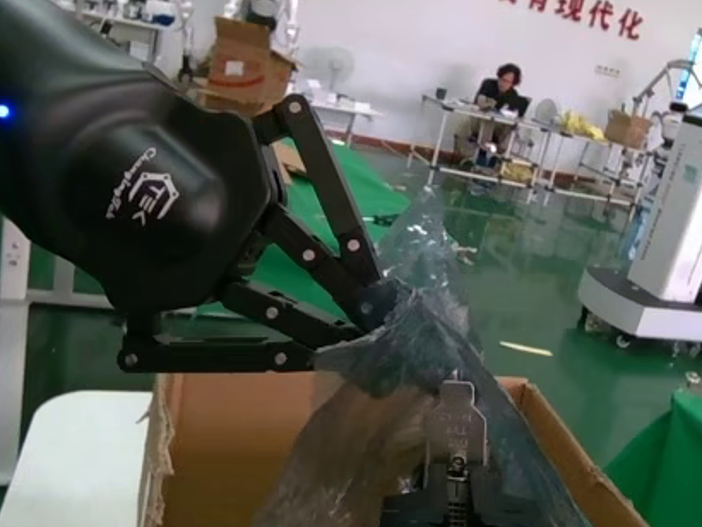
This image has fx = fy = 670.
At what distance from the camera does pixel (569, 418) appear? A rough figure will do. About 2.3 m
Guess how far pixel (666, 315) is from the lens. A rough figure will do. About 2.9 m
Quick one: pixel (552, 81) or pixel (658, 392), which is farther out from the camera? Pixel (552, 81)
